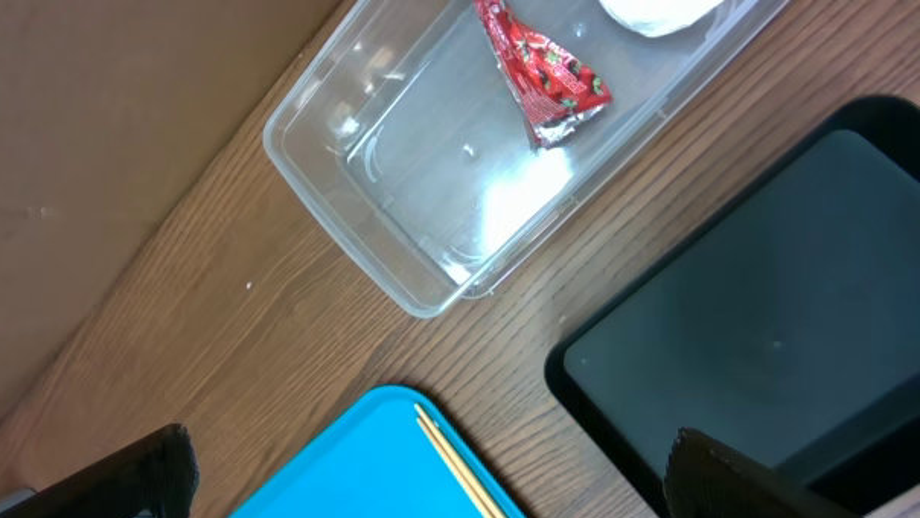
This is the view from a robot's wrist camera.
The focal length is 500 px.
1. On which side of the red wrapper at pixel (559, 90) does the gripper appear in the picture, right or left?
Left
2. Which direction should the gripper move sideways to line up with the wooden chopstick at pixel (457, 462)?
Right
3. To place the red wrapper at pixel (559, 90) at the wooden chopstick at pixel (457, 462), would a person move it down or up in the picture?
Down
